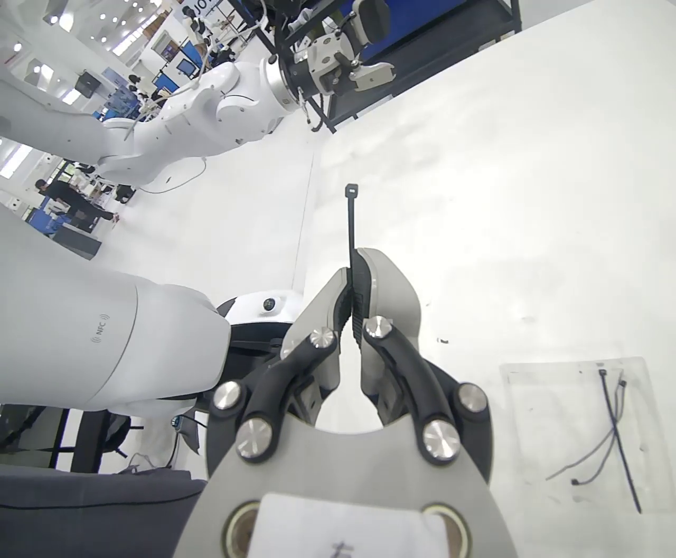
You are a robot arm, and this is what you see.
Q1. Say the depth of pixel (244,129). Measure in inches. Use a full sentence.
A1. Pixel (244,129) lies at roughly 14.9 in from the camera.

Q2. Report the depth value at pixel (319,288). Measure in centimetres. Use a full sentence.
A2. Pixel (319,288) is at a depth of 37.6 cm.

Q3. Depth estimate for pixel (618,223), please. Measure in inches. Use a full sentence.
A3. Pixel (618,223) appears at a camera distance of 8.3 in.

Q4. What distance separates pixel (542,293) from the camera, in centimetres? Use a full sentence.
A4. The camera is separated from pixel (542,293) by 22.4 cm.

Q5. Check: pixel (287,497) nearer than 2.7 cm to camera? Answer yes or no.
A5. No.

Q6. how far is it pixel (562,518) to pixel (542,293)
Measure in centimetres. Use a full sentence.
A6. Measured in 3D, the distance from pixel (562,518) to pixel (542,293) is 17.3 cm.

